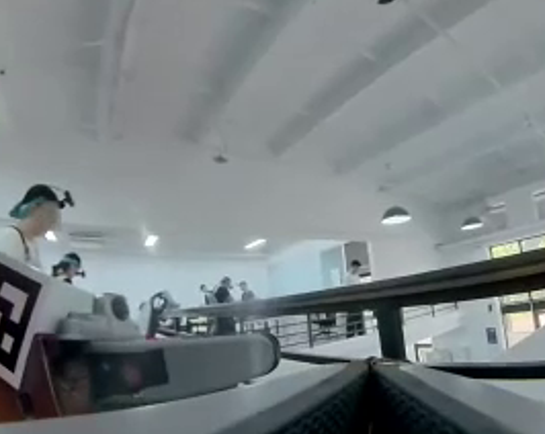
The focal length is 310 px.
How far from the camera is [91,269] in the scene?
5.733 metres

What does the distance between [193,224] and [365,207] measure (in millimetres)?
3344

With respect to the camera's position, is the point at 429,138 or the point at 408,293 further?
the point at 429,138

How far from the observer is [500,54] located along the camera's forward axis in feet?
9.540

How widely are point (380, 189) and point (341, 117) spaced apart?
2359 millimetres

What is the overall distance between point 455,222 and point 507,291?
697.5 cm

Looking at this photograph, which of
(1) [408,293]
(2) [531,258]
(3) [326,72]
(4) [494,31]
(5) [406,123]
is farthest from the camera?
(5) [406,123]

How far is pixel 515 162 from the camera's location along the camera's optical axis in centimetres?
493.3

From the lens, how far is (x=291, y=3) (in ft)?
8.504

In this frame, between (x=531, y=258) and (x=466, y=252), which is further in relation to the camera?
(x=466, y=252)

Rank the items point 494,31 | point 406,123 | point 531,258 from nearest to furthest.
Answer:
point 531,258, point 494,31, point 406,123

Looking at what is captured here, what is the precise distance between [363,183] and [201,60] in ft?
13.519

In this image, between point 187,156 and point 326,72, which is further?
point 187,156

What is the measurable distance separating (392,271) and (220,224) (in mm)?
3526

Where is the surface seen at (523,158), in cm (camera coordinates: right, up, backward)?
(495.8, 118.6, -478.4)

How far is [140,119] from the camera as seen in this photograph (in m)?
4.338

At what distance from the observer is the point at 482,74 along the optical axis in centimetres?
330.8

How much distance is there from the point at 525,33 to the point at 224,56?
11.870 ft

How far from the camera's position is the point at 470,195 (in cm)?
620.3

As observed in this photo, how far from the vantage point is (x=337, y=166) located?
5.950 meters

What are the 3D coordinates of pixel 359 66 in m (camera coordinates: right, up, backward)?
(1.028, 1.950, -3.616)

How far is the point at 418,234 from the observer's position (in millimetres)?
6252

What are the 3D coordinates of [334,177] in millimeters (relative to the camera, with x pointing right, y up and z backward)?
(1226, 805, -6130)
